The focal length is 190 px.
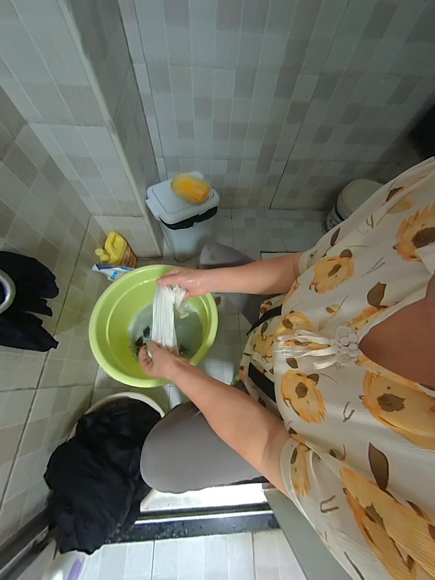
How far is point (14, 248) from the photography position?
1.465ft

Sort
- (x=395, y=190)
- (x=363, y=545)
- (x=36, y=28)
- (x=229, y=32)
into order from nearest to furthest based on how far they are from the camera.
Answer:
(x=363, y=545) < (x=395, y=190) < (x=36, y=28) < (x=229, y=32)

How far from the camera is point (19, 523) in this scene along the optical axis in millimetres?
469

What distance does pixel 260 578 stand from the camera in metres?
0.566

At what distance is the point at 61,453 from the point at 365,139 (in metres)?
1.600

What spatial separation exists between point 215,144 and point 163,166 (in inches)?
11.26

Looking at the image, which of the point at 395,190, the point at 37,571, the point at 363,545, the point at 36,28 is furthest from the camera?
the point at 37,571

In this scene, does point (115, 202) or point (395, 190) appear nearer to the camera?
point (395, 190)

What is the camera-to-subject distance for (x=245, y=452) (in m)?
0.298

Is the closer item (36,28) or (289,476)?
(289,476)

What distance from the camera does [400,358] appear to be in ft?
0.641

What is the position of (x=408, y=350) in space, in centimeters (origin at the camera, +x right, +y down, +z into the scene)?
(18.9, 6.0, 19.1)

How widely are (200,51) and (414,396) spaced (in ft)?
4.828

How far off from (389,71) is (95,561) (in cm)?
184.6

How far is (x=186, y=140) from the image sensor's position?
0.946m

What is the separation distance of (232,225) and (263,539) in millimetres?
1322

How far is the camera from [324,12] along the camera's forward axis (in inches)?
20.31

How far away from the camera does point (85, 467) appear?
46.1cm

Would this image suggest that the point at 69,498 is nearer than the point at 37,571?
Yes

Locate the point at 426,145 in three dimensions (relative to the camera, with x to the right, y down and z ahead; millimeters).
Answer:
(940, -648, 868)

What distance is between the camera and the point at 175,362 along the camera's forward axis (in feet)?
1.339

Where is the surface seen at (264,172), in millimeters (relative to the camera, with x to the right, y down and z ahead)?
(263, -657, 1079)

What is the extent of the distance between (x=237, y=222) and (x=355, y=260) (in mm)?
1035
